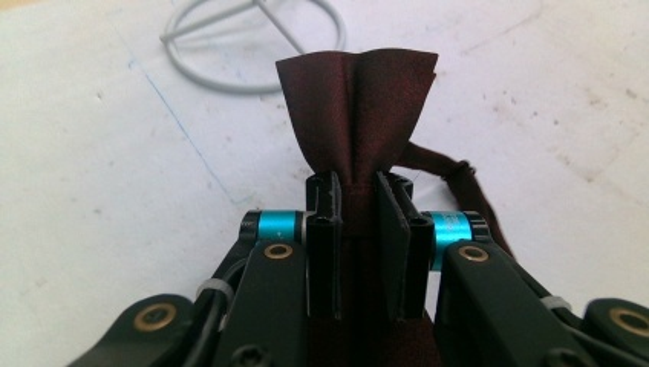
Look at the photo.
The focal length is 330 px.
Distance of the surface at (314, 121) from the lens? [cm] Close to 11.1 centimeters.
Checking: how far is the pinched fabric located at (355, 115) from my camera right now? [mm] Roughly 114 millimeters.
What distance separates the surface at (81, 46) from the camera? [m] 0.245 meters.
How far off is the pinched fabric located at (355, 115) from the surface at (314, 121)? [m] About 0.015 meters, straight-line.
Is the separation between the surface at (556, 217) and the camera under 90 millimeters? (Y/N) N.
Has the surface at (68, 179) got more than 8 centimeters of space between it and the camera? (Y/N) Y.
